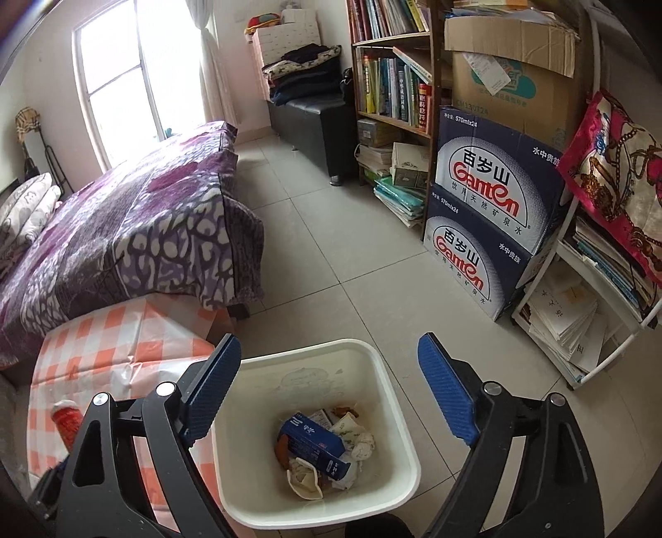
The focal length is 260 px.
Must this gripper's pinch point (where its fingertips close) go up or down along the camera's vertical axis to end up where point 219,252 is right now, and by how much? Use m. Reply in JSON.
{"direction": "up", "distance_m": 0.072}

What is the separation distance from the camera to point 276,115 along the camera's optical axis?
1707mm

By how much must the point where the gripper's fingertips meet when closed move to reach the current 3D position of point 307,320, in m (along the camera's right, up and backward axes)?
(-0.064, -0.095, -0.538)

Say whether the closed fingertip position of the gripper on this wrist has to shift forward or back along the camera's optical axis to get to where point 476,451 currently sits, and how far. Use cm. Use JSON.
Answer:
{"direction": "back", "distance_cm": 8.3}

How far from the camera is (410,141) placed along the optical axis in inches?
36.11

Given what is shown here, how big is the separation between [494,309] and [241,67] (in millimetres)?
2482

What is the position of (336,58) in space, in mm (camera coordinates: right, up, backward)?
(36, 1401, -1256)

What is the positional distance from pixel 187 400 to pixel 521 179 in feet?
1.93

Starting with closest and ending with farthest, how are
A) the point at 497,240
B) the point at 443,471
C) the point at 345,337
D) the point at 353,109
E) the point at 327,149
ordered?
1. the point at 443,471
2. the point at 497,240
3. the point at 345,337
4. the point at 353,109
5. the point at 327,149

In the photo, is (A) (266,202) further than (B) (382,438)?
Yes

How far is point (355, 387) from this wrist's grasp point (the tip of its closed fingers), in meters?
0.31

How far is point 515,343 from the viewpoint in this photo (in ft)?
1.74

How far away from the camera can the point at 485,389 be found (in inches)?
2.67

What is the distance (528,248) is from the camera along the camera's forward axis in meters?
0.43

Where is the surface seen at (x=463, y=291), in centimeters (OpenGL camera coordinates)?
(38.7, -6.1, -67.6)

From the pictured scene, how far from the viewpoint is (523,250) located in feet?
1.45

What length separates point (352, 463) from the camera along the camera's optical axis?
0.36 m

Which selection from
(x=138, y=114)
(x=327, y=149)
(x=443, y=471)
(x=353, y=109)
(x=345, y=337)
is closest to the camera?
(x=443, y=471)

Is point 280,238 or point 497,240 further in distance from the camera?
point 280,238

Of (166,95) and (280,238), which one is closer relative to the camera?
(280,238)

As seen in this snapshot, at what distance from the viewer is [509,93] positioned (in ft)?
1.06

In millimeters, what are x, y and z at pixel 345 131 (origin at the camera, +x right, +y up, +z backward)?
(63, 595, -981)

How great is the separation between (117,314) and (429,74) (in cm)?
94.2

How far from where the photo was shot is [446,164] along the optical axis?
1.937 ft

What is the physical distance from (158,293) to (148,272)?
2.03 inches

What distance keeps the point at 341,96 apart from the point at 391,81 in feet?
1.85

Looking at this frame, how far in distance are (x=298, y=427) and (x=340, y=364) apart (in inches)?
7.06
